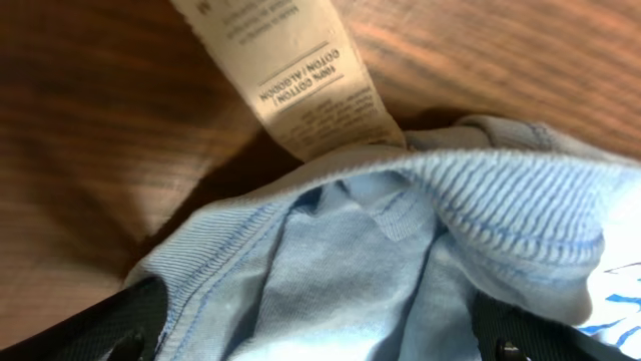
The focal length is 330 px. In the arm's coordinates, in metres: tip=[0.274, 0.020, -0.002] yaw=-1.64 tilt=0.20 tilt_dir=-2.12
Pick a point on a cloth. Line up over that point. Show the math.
Cloth: at (331, 267)
Spot straight below the gripper: (317, 292)
Offset right in the image ≈ 0.004 m
Offset up in the image ≈ 0.008 m
Image right, in the arm's axes = (cos(yaw), sin(yaw)) = (cos(-1.64), sin(-1.64)) = (-0.069, -0.998)
Image up, in the arm's axes = (-sin(yaw), cos(yaw)) = (0.998, -0.069)
Move = offset right × image right + offset up × image up = 0.004 × (-0.069, -0.998) + 0.008 × (0.998, -0.069) = (0.008, -0.005) m
Goal = tip + move = (0.274, 0.020) + (0.008, -0.005) = (0.282, 0.015) m
Distance to move = √(0.008² + (-0.005)²) = 0.009 m
Already lined up (within 0.02 m)? 0.009 < 0.02, so yes
